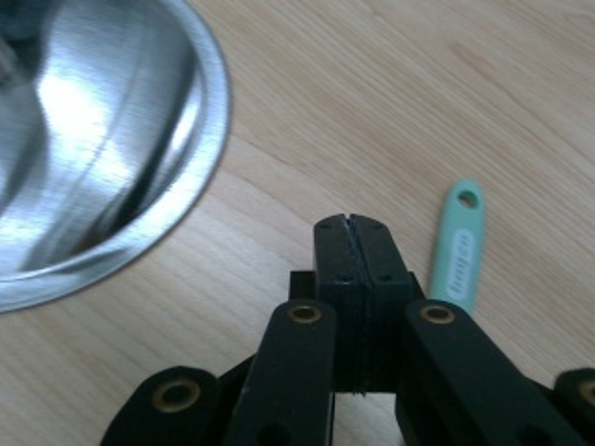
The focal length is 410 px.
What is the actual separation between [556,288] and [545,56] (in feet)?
0.34

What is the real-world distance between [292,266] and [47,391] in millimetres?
78

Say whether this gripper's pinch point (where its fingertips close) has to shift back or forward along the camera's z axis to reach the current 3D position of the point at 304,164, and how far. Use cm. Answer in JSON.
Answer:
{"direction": "forward", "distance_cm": 3.4}

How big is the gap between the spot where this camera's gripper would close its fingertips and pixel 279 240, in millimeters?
30

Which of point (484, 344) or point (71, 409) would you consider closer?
point (484, 344)

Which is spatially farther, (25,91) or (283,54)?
(283,54)

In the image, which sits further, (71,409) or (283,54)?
(283,54)

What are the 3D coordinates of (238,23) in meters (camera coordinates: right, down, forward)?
(-0.024, -0.082, 0.166)

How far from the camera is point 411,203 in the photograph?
0.469 ft

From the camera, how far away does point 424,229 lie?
140 mm

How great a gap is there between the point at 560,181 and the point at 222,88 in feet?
0.44

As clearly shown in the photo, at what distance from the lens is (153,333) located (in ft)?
0.40

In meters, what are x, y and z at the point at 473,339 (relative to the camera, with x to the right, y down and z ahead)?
(0.028, 0.018, 0.063)

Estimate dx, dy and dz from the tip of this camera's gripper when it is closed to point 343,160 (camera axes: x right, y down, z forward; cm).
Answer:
(0.3, -2.9, 3.5)

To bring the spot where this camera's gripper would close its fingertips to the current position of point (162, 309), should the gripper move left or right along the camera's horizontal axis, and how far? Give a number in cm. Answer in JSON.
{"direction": "left", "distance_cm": 5.4}

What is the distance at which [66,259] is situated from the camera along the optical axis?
126mm

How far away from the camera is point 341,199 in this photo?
0.14 m

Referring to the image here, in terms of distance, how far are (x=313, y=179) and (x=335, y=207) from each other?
0.043 ft

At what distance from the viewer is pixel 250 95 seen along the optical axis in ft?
0.51

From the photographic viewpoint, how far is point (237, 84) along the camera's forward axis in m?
0.16

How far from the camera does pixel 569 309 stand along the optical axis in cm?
13.3

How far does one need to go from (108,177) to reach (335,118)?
83mm

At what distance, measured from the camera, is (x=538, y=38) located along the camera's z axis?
0.17 meters

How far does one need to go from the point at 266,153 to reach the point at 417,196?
56 mm

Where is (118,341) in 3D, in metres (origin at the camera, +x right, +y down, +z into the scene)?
(-0.053, 0.035, 0.121)

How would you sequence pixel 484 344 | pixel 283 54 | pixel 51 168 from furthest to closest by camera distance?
pixel 283 54 > pixel 51 168 > pixel 484 344

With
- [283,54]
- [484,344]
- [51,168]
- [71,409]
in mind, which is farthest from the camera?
[283,54]
